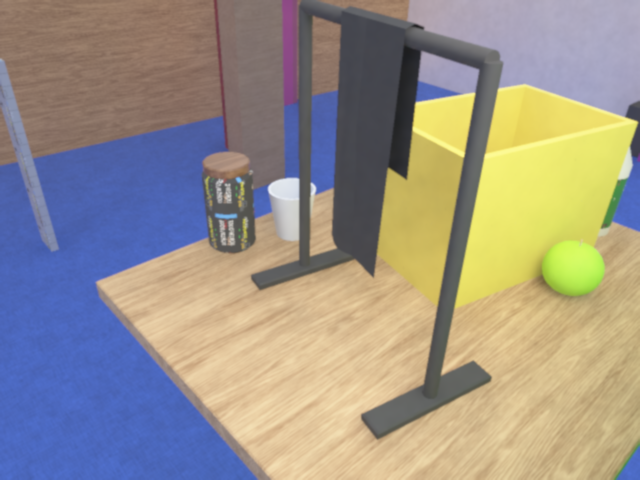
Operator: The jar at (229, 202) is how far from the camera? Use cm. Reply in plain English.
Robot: The camera is 76.9 centimetres from the jar at (229, 202).
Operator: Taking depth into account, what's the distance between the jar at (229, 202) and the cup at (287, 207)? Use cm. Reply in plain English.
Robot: approx 9.4 centimetres
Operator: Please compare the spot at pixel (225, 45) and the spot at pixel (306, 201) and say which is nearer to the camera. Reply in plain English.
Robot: Looks like the spot at pixel (306, 201).
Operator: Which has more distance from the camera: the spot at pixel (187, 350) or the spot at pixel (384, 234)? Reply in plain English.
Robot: The spot at pixel (384, 234) is farther.
